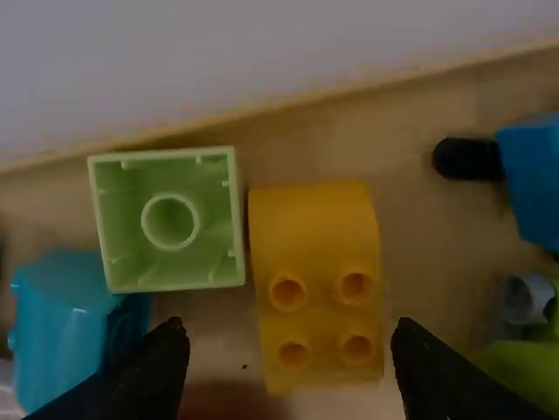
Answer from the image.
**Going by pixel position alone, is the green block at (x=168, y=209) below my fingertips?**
No.

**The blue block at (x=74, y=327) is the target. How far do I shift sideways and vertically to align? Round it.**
5 cm left and 2 cm up to line up with the blue block at (x=74, y=327).

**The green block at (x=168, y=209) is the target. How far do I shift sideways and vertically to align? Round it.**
3 cm left and 4 cm up to line up with the green block at (x=168, y=209).

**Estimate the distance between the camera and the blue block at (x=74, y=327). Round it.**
Estimated at 8 cm.

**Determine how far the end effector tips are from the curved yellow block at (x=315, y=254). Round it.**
3 cm away.

